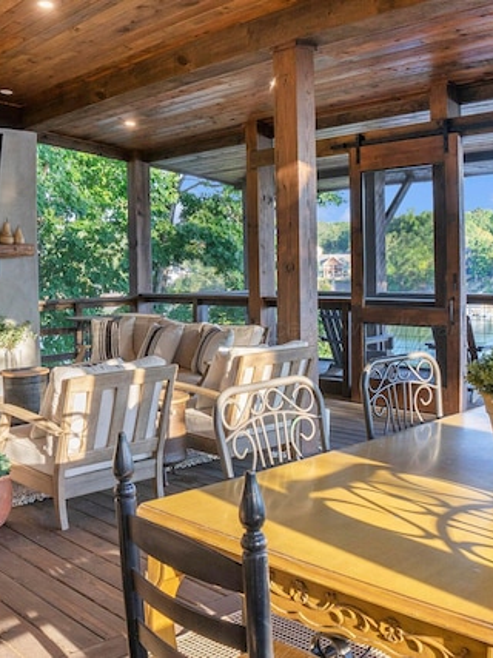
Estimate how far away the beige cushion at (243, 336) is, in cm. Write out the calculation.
Opposite edges: (222, 329), (264, 327)
Actual size ≈ 34.8 cm
Apparent size = √((264 - 222)² + (329 - 327)²) = 42 px
Focal length ≈ 750 px
Distance = focal length · actual size / apparent size = 750 · 34.8 / 42 = 621.4 cm
